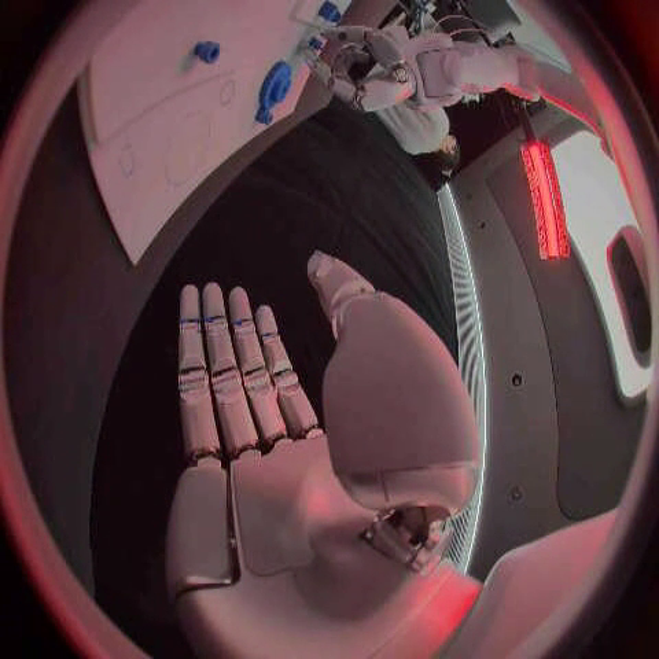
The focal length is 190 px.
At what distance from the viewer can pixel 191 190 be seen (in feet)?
0.540

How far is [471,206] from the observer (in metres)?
1.743

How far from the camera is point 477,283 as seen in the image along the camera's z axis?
154.3 centimetres

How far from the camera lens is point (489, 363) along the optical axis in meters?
1.251

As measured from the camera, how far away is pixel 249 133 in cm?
21.2

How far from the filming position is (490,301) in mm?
1365

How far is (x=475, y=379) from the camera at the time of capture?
1.288 metres

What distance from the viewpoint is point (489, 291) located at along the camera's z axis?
139.6 centimetres

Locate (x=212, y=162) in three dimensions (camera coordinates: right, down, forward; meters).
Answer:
(-0.144, -0.168, 0.173)

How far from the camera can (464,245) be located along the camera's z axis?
1781 millimetres
